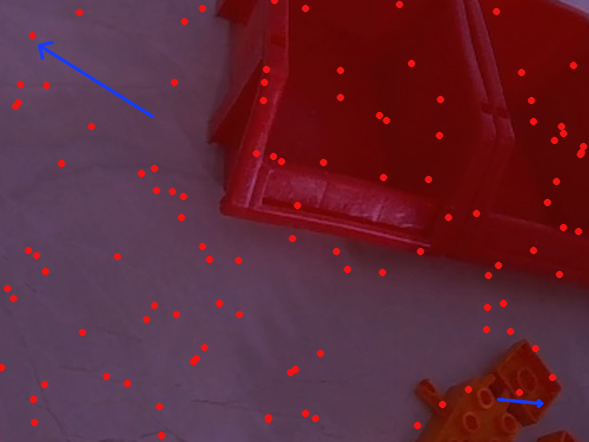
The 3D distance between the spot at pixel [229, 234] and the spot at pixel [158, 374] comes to 7.4 centimeters.
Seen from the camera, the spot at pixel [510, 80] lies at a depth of 45.2 centimeters.
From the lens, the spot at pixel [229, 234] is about 31.0 centimeters away.
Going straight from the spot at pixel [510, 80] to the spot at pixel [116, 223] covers 30.1 centimeters.
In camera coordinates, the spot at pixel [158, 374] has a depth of 26.5 centimeters.
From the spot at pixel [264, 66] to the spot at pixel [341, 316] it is 12.6 centimeters.
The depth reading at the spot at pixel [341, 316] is 31.7 centimeters.
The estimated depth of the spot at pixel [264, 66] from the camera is 26.5 centimeters.
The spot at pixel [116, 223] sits 28.6 centimeters from the camera.
